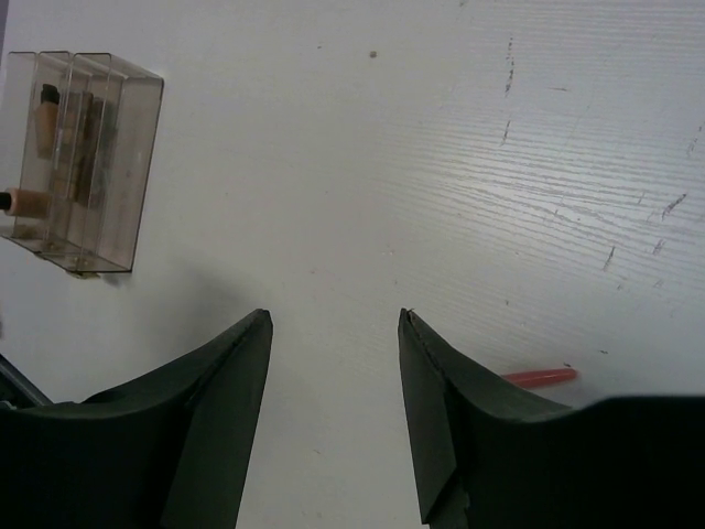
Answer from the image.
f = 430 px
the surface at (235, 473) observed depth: 10.4 cm
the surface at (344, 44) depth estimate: 35.2 cm
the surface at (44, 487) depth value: 4.5 cm
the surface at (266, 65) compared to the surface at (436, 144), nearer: the surface at (436, 144)
